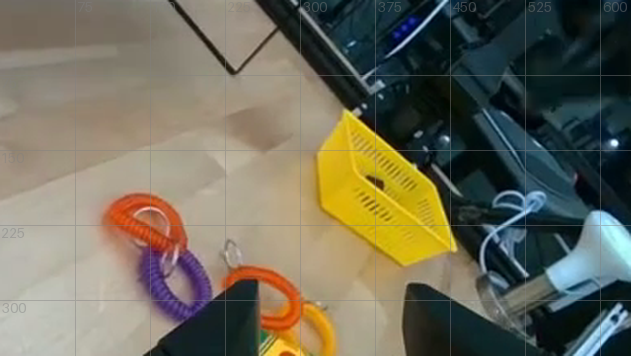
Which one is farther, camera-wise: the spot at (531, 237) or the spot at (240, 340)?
spot at (531, 237)
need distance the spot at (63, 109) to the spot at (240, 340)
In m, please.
0.310
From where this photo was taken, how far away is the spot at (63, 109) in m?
0.337
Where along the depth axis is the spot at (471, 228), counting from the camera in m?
0.784
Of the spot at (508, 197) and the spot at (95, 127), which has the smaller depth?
spot at (95, 127)
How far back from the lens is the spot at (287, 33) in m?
0.795
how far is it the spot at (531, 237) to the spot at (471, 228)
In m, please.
0.092
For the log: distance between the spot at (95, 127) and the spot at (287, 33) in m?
0.492
